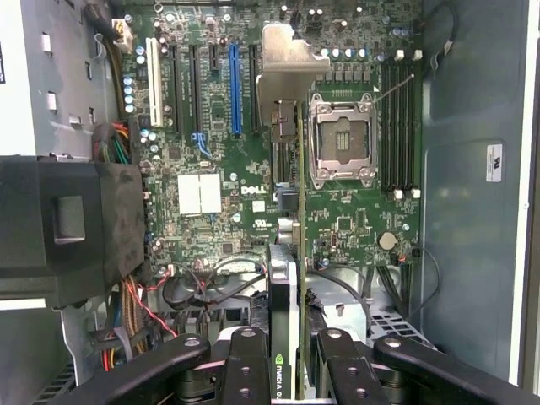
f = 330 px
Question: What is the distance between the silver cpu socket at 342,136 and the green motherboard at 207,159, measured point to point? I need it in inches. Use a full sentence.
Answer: As the crow flies, the silver cpu socket at 342,136 to the green motherboard at 207,159 is 5.9 inches.

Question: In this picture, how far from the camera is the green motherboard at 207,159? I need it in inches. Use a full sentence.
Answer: The green motherboard at 207,159 lies at roughly 14.1 inches from the camera.

